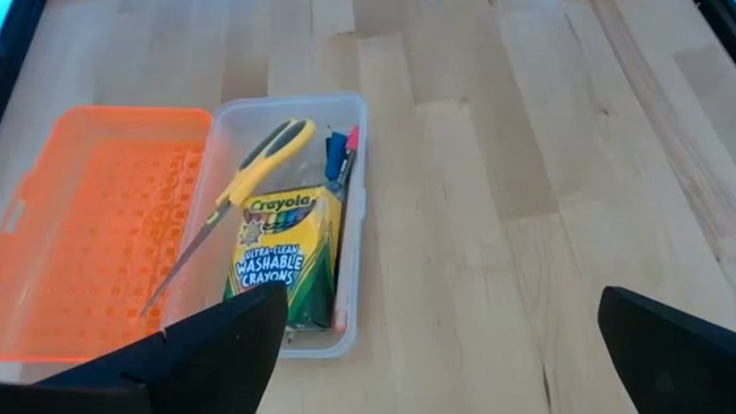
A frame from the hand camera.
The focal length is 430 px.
I need the approach-axis distance from the fingertips to the orange grid-patterned plastic lid. Report lengths in m.
0.225

In your own frame, how far and which ways do you need to move to touch the yellow-handled scissors, in m?
0.106 left, then 0.008 up, then 0.255 forward

What's the approach-axis offset to the green-and-yellow cardboard crayon box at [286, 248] from the fingertips, in m?
0.173

Relative to my fingertips, how far to the side is the orange grid-patterned plastic lid, in m?
0.277 left

Please report the left/right offset of the green-and-yellow cardboard crayon box from the gripper. Report lengths in m.
0.092 left

